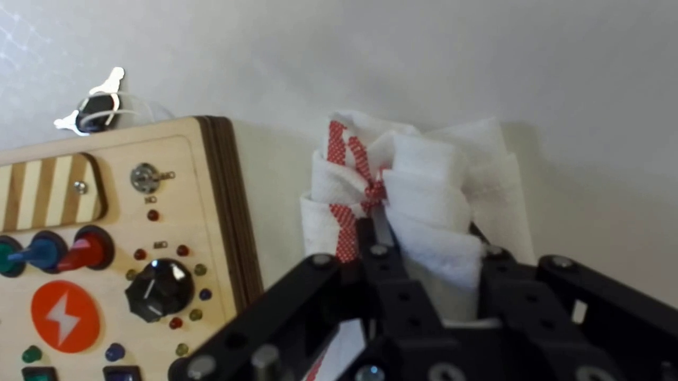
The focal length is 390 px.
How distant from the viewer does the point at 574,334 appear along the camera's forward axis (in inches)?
3.39

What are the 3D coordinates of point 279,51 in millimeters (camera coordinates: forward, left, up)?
(185, 28, 67)

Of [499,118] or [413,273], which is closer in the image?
[413,273]

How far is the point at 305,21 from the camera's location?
18.0 centimetres

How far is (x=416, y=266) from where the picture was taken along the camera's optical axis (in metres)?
0.134

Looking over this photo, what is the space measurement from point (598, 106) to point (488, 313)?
0.346 ft

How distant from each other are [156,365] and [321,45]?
0.581 feet

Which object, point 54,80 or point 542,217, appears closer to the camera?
point 542,217

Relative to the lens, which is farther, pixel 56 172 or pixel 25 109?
pixel 25 109

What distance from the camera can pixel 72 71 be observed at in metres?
0.211

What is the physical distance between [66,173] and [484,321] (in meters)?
0.190

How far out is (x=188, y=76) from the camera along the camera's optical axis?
0.197 meters

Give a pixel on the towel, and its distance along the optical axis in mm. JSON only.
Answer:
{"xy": [429, 196], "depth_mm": 134}

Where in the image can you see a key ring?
(98, 111)

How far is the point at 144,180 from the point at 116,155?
0.018 m

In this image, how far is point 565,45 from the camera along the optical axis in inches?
6.24

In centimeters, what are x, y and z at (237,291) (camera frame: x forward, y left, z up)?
(18.4, 4.8, -4.8)

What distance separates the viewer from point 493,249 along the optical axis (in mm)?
132

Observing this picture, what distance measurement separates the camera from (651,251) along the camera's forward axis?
164mm
